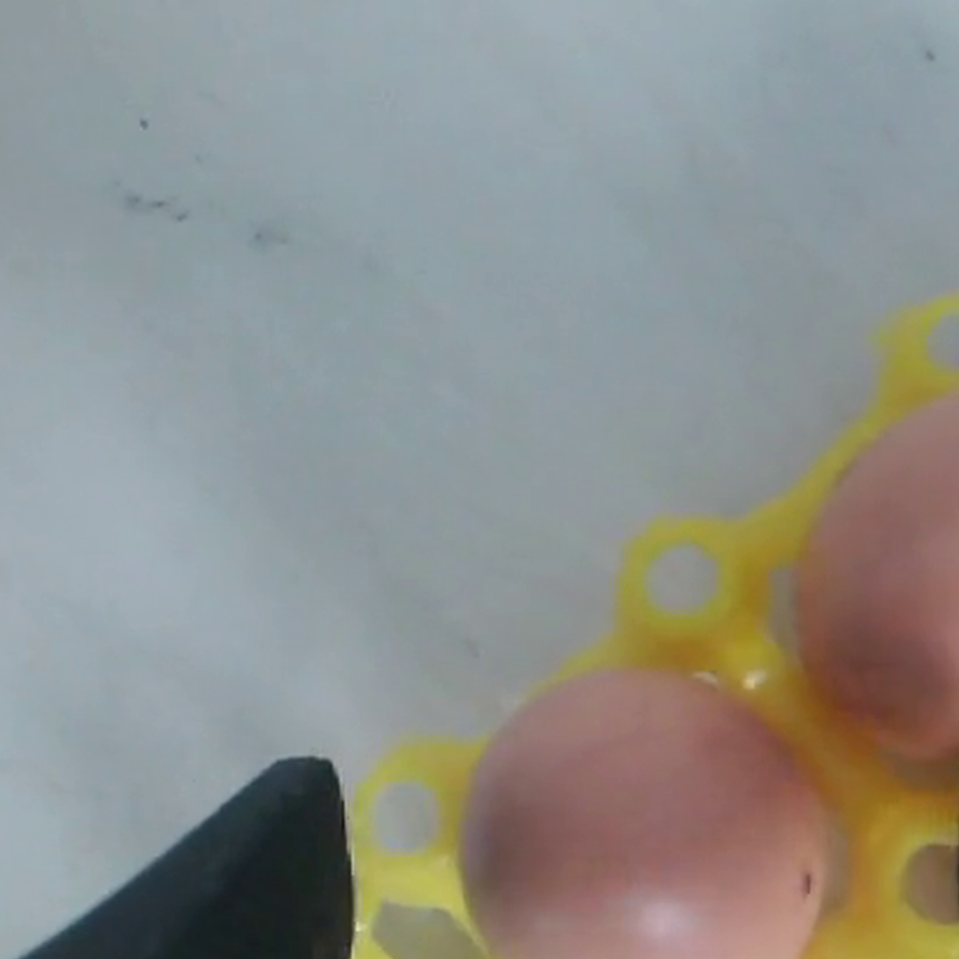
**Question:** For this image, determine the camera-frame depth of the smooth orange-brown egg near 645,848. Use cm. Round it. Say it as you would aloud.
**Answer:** twelve centimetres

